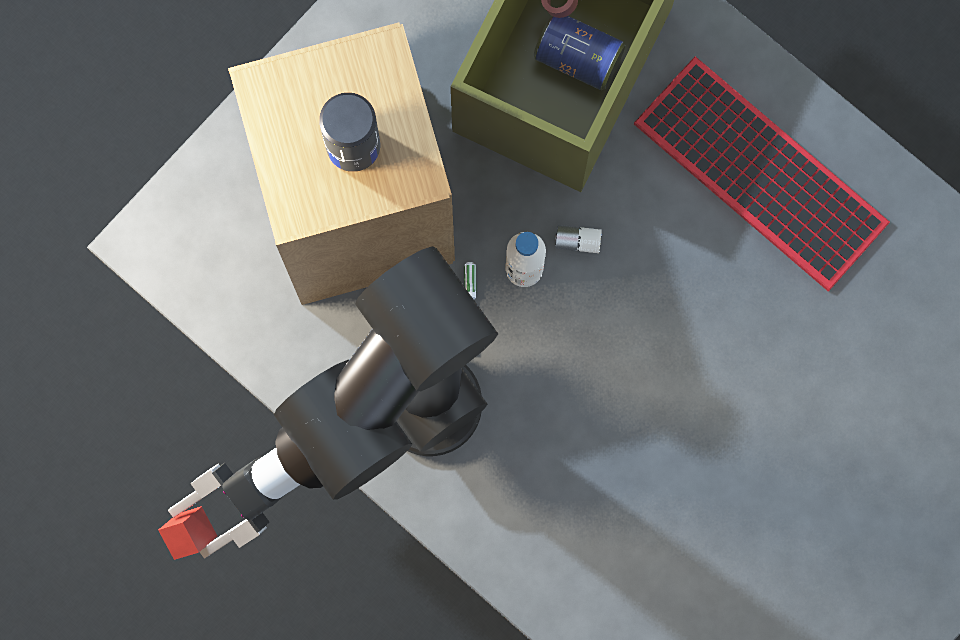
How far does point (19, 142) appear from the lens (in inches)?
154.04

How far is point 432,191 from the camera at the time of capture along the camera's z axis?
2.60m

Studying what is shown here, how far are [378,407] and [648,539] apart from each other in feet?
2.25

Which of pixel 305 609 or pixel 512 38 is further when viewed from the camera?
pixel 305 609

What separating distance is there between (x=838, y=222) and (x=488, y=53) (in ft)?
1.77

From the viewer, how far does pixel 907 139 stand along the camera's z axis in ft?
12.85

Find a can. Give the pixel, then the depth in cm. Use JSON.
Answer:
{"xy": [579, 51], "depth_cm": 295.3}

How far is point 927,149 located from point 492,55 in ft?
4.11

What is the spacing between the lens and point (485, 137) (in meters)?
2.96

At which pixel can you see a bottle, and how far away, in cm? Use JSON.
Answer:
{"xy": [525, 259], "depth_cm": 283.6}

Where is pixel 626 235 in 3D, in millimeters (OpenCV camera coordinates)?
(204, -117, 2983)

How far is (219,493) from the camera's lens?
12.459 feet

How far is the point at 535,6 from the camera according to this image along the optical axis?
304.0cm

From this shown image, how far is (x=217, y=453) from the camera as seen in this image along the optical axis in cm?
381.0

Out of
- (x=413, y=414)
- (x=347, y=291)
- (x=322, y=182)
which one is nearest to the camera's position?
(x=322, y=182)

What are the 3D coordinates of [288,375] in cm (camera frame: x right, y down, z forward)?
(-26.3, 7.6, 294.7)

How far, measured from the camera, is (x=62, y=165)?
3905 millimetres

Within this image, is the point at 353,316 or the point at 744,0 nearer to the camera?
the point at 353,316

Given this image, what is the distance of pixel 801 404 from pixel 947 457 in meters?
0.21
